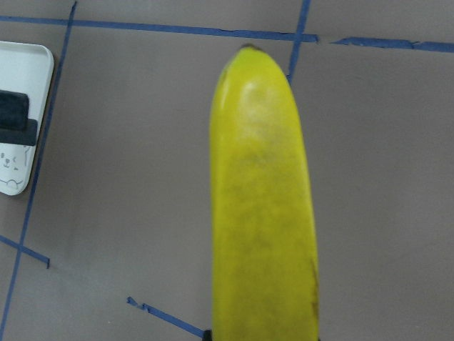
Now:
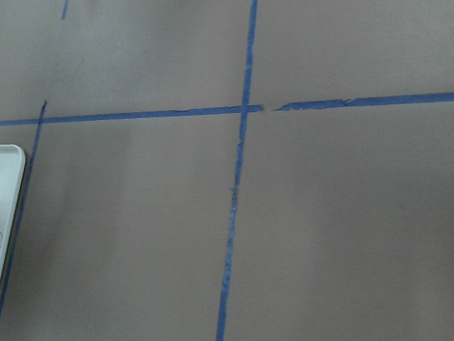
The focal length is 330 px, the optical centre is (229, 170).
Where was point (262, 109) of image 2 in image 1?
[318, 39]
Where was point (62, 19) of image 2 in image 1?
out of view
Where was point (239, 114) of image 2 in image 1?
[291, 42]
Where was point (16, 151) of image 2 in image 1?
[45, 53]
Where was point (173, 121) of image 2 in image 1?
[217, 40]
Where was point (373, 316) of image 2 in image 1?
[396, 260]
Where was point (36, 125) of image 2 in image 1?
[64, 27]
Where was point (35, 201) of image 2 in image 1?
[64, 109]
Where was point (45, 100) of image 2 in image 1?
[75, 0]
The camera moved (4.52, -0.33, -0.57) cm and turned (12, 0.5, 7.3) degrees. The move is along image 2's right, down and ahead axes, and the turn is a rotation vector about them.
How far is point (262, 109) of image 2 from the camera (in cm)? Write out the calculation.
In image 1: (318, 39)
Lens distortion: small
With the camera's turn undone = (318, 39) rotated by (-12, -0.5, -7.3) degrees = (298, 105)
Shift in x = 298 - 262 = 36 px
Pixels from centre = 298 - 229 = 69 px
Depth = (focal length * move right - pixels from centre * move ahead) / shift = (330 * 4.52 - 69 * (-0.57)) / 36 = (1491.6 - (-39.33)) / 36 = 1530.93 / 36 = 42.5 cm
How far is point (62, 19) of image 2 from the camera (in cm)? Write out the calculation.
In image 1: out of view, so can't triangulate
Depth by eye ~ 64.2 cm
